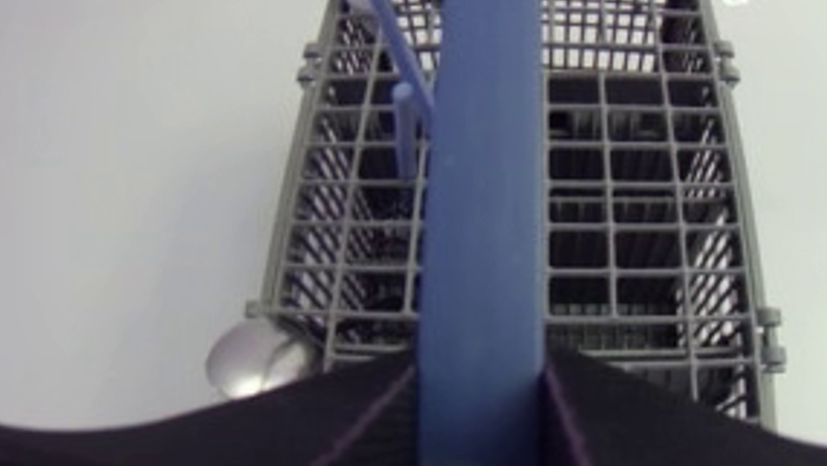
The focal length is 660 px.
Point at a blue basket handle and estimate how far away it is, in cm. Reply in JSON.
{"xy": [495, 56], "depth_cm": 11.5}
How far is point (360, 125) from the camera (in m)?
0.239
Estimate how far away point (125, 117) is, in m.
0.379
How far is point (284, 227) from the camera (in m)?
0.207
